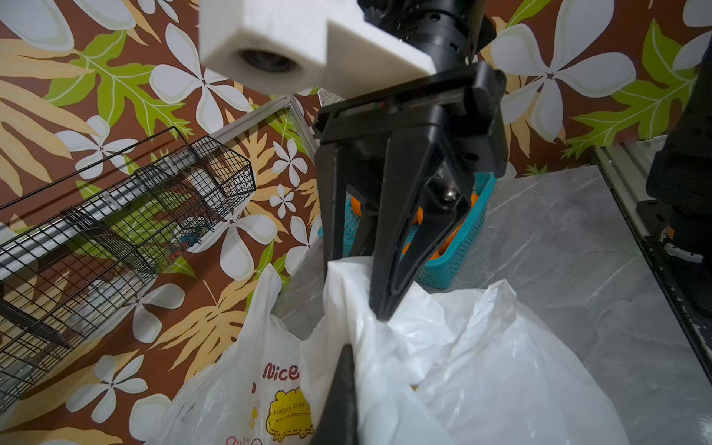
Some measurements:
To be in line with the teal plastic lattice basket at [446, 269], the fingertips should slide 152 mm right.
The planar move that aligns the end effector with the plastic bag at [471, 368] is 45 mm right and 4 mm down.
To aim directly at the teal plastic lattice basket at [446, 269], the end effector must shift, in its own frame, down.
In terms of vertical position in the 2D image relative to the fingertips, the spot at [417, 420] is further down.
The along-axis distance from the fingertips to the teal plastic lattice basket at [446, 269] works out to 270 mm.
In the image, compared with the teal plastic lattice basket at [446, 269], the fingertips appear lower.
